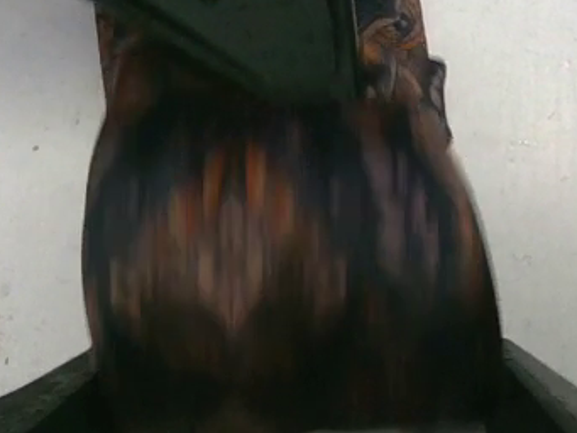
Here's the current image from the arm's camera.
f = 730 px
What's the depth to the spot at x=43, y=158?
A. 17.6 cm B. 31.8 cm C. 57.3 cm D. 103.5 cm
A. 17.6 cm
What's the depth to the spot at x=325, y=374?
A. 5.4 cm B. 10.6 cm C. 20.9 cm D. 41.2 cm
B. 10.6 cm
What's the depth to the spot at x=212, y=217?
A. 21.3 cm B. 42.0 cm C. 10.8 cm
C. 10.8 cm
